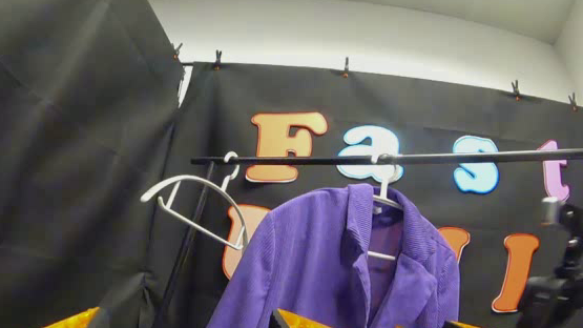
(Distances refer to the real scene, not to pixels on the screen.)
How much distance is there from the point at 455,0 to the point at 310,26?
1.191 m

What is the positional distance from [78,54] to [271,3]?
79.37 inches

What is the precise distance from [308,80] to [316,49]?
0.997m

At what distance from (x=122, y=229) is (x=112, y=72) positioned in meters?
0.545

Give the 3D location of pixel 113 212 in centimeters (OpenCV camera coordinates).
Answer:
(-50.6, 16.9, 86.7)

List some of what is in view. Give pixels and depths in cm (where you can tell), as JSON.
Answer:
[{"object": "jacket", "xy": [323, 315], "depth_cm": 38.3}, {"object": "empty white hanger", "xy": [191, 205]}]

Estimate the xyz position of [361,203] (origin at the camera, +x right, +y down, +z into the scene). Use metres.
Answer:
(0.100, 0.061, 0.459)

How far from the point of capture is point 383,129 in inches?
45.50

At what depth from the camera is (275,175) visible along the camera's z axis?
1103mm

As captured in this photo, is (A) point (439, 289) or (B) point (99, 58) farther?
(B) point (99, 58)

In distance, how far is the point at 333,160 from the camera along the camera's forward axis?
583mm

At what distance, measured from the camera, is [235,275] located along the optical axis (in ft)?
1.273

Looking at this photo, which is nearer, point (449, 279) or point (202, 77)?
point (449, 279)

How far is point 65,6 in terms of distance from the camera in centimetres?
59.1

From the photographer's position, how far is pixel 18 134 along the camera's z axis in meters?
0.503

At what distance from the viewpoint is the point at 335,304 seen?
15.48 inches

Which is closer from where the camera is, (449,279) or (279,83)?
(449,279)

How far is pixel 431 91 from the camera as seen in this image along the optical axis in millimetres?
1232
